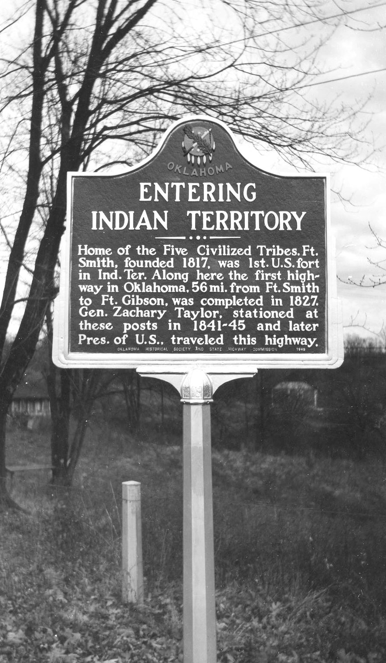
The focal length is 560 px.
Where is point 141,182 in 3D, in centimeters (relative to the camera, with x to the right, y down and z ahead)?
(-30, -85, 321)

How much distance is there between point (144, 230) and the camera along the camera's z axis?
126 inches

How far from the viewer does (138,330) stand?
3153mm

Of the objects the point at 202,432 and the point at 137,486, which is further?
the point at 137,486

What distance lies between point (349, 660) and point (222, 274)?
2.58 metres

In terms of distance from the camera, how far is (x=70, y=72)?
13.7ft

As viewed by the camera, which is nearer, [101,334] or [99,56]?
[101,334]

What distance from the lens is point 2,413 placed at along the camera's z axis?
4261 millimetres

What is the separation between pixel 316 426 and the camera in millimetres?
3940

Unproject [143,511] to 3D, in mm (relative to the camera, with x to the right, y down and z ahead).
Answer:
(-354, 1285, 4008)

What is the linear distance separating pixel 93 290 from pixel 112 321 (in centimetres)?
20

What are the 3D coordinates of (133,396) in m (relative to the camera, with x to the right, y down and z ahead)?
(-0.44, 0.48, 4.11)

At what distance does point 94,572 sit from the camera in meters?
3.91

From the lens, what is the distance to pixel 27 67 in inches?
165

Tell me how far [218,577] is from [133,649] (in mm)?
703

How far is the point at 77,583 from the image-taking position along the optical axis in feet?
12.8

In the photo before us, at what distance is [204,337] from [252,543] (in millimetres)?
1668

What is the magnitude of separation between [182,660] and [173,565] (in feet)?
1.91

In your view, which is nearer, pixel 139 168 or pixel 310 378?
pixel 139 168

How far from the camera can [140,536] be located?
3855 mm

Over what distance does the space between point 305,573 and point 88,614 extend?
1.50 meters
